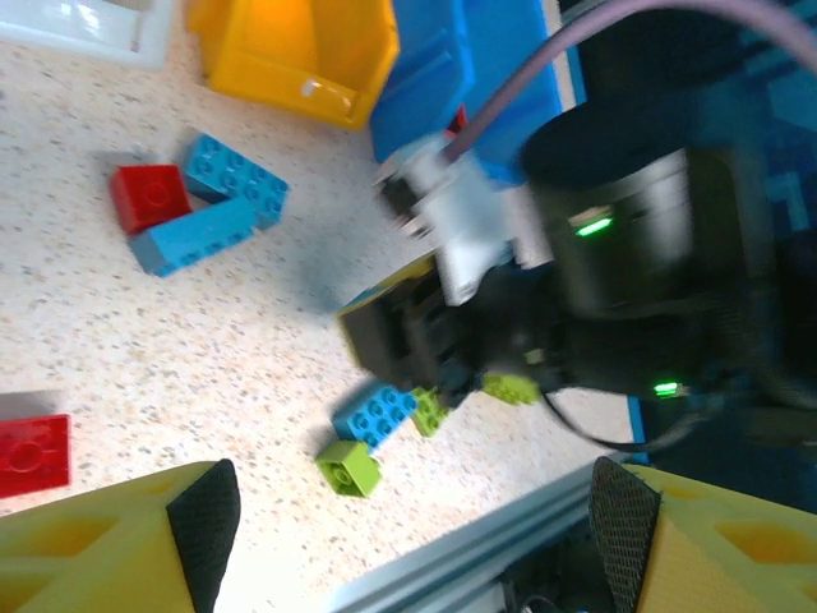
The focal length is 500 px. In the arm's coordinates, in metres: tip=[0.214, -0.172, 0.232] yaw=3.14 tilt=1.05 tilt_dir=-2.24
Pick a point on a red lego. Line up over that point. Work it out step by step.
Red lego: pixel (35, 462)
Spot straight below the gripper: (86, 460)
Error right in the image: about -0.025 m
Error up in the image: about 0.000 m
Image right, in the arm's axes = (cos(yaw), sin(yaw)) = (cos(3.14), sin(3.14)) = (-1.000, 0.002)
Image up, in the arm's axes = (-sin(yaw), cos(yaw)) = (-0.002, -1.000)
Move = error right * image right + error up * image up = -0.025 * (-1.000, 0.002) + 0.000 * (-0.002, -1.000) = (0.025, 0.000) m
Goal = tip + move = (0.214, -0.172) + (0.025, 0.000) = (0.239, -0.172) m
Length of the move = sqrt(0.025^2 + 0.000^2) = 0.025 m
Lined up to begin with (within 0.02 m)? 0.025 >= 0.02, so no
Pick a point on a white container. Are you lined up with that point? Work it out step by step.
White container: pixel (125, 32)
Spot straight below the gripper: (86, 460)
Error right in the image: about -0.028 m, ignoring height (the point only appears right of the landing spot because of the viewpoint)
Error up in the image: about 0.213 m
Image right, in the arm's axes = (cos(yaw), sin(yaw)) = (cos(3.14), sin(3.14)) = (-1.000, 0.002)
Image up, in the arm's axes = (-sin(yaw), cos(yaw)) = (-0.002, -1.000)
Move = error right * image right + error up * image up = -0.028 * (-1.000, 0.002) + 0.213 * (-0.002, -1.000) = (0.028, -0.213) m
Goal = tip + move = (0.214, -0.172) + (0.028, -0.213) = (0.242, -0.385) m
Length of the move = sqrt(0.028^2 + (-0.213)^2) = 0.215 m
Lined up (within 0.02 m)? 0.215 >= 0.02, so no
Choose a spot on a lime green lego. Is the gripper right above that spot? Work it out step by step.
Lime green lego: pixel (345, 462)
Spot straight below the gripper: (86, 460)
Error right in the image: about 0.137 m
Error up in the image: about -0.001 m
Image right, in the arm's axes = (cos(yaw), sin(yaw)) = (cos(3.14), sin(3.14)) = (-1.000, 0.002)
Image up, in the arm's axes = (-sin(yaw), cos(yaw)) = (-0.002, -1.000)
Move = error right * image right + error up * image up = 0.137 * (-1.000, 0.002) + (-0.001) * (-0.002, -1.000) = (-0.137, 0.001) m
Goal = tip + move = (0.214, -0.172) + (-0.137, 0.001) = (0.077, -0.171) m
Length of the move = sqrt((-0.137)^2 + 0.001^2) = 0.137 m
Lined up (within 0.02 m)? 0.137 >= 0.02, so no
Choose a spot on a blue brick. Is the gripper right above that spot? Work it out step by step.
Blue brick: pixel (169, 248)
Spot straight below the gripper: (86, 460)
Error right in the image: about 0.013 m
Error up in the image: about 0.108 m
Image right, in the arm's axes = (cos(yaw), sin(yaw)) = (cos(3.14), sin(3.14)) = (-1.000, 0.002)
Image up, in the arm's axes = (-sin(yaw), cos(yaw)) = (-0.002, -1.000)
Move = error right * image right + error up * image up = 0.013 * (-1.000, 0.002) + 0.108 * (-0.002, -1.000) = (-0.013, -0.108) m
Goal = tip + move = (0.214, -0.172) + (-0.013, -0.108) = (0.201, -0.280) m
Length of the move = sqrt((-0.013)^2 + (-0.108)^2) = 0.109 m
Lined up (within 0.02 m)? 0.109 >= 0.02, so no
